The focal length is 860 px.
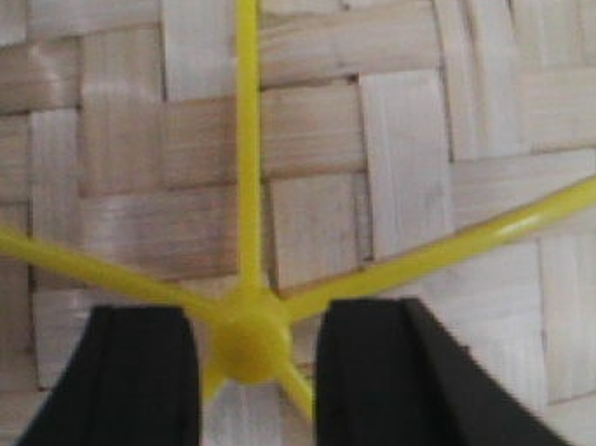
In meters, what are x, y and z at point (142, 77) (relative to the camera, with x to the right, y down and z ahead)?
(-0.029, -0.027, 0.156)

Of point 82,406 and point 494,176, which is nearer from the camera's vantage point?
point 82,406

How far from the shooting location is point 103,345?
0.341 feet

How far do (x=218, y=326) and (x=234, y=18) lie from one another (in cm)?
5.6

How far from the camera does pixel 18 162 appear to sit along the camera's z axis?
0.157 meters

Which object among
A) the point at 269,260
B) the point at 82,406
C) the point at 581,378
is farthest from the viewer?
the point at 581,378

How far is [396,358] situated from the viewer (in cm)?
10.6

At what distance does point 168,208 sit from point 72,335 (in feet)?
0.096

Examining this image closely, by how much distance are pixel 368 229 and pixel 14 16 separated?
0.255 ft

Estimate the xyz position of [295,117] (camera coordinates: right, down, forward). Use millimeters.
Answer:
(0, -19, 156)

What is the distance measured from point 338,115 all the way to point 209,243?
0.109ft

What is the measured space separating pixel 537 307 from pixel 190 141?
73mm

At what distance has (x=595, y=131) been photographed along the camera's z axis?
0.171 metres

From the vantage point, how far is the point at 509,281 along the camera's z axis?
0.167m

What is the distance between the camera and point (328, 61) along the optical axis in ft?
0.518

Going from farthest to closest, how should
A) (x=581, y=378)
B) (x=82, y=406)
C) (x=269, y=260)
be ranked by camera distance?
(x=581, y=378), (x=269, y=260), (x=82, y=406)

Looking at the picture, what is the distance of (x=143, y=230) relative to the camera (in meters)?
0.155

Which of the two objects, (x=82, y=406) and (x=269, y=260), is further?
(x=269, y=260)

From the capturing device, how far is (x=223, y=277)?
6.10 inches

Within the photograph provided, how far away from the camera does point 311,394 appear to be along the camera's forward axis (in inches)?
6.33

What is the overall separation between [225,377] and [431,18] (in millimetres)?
77

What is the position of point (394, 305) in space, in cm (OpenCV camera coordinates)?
(1.3, 1.1, 11.8)

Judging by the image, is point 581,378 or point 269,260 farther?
point 581,378
